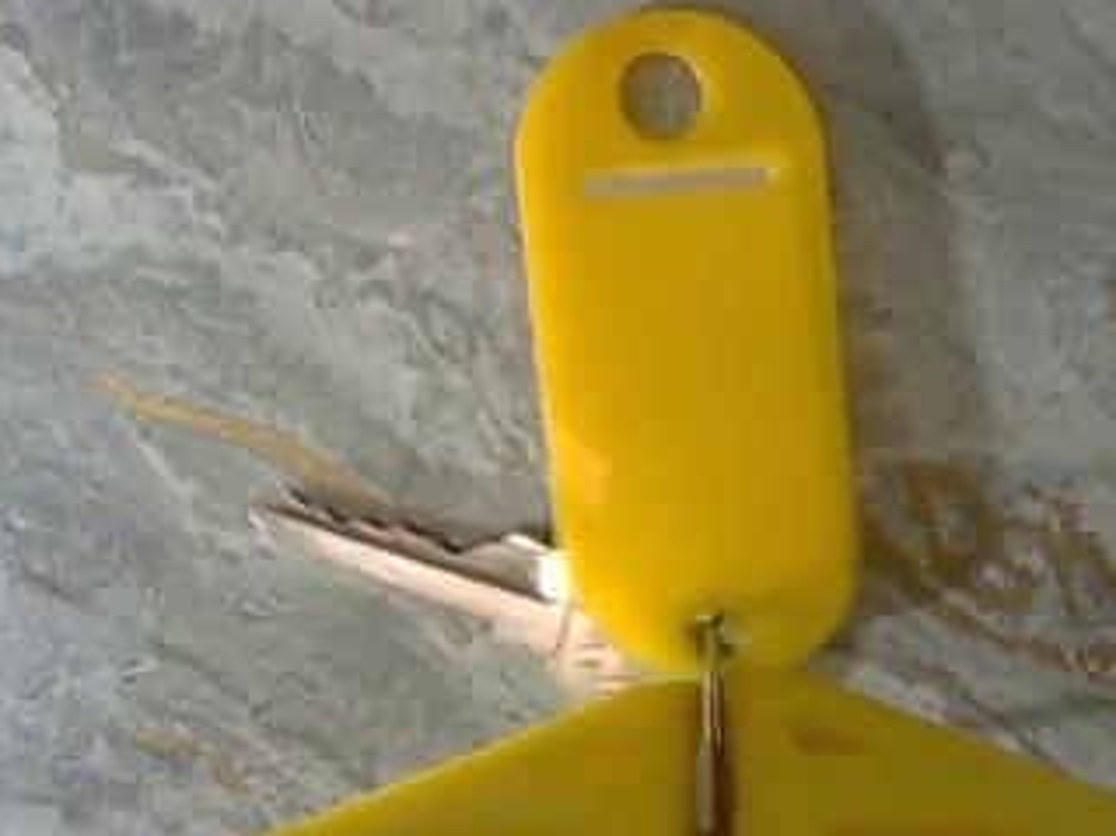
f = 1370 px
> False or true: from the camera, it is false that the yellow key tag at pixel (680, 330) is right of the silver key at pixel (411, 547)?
False.
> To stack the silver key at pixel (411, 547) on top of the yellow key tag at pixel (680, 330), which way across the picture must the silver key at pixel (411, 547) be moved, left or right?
Right.
